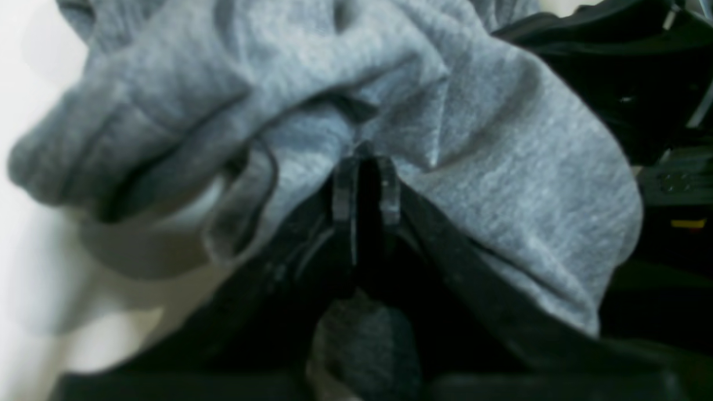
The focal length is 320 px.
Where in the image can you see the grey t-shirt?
[483,163]

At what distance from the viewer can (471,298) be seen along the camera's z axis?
0.059 m

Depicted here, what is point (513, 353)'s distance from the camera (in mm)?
47

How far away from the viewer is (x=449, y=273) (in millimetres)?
65

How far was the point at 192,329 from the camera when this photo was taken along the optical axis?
5.6 centimetres

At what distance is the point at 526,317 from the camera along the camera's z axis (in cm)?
5.4
